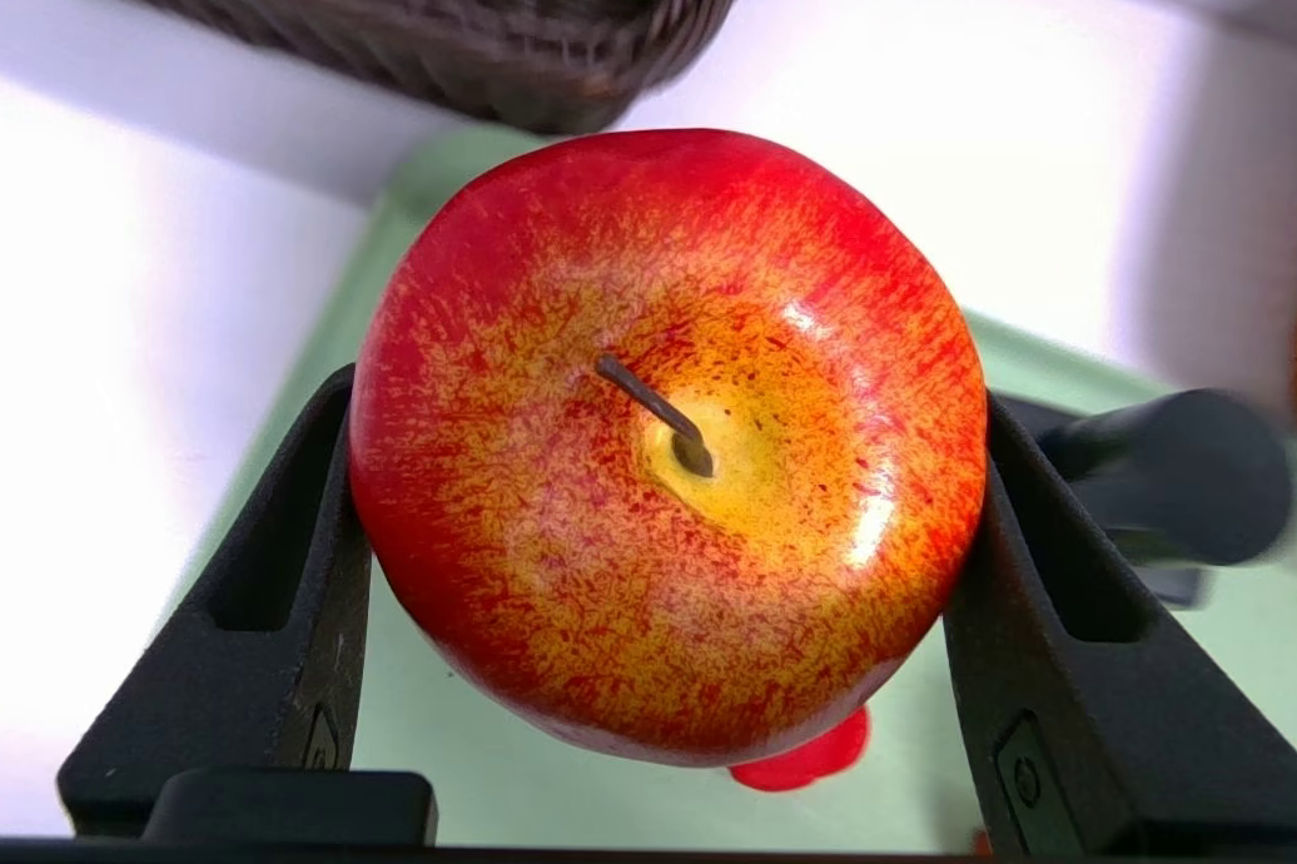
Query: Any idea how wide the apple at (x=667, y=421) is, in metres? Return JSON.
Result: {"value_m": 0.069}
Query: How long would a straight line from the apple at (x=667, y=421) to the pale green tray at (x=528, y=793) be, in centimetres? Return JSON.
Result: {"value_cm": 21.0}
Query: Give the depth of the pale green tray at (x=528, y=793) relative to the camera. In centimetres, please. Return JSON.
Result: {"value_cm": 25.3}
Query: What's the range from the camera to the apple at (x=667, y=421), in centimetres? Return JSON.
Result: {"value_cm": 8.0}
